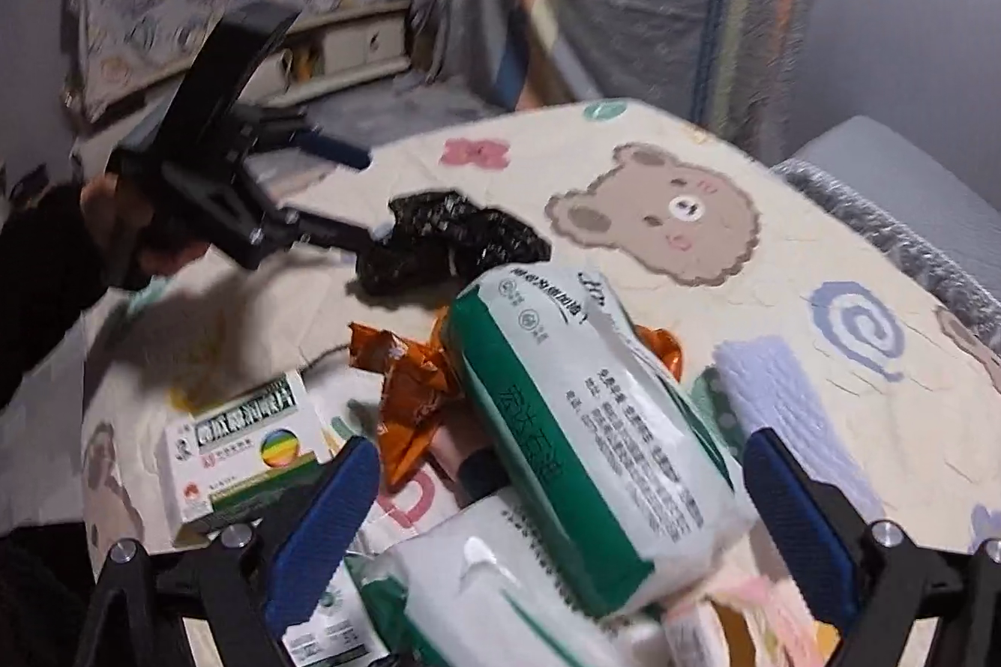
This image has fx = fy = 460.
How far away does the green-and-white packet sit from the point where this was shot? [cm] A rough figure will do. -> About 18 cm
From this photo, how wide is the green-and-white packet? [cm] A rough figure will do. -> About 8 cm
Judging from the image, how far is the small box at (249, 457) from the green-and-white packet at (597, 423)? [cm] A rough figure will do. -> About 18 cm
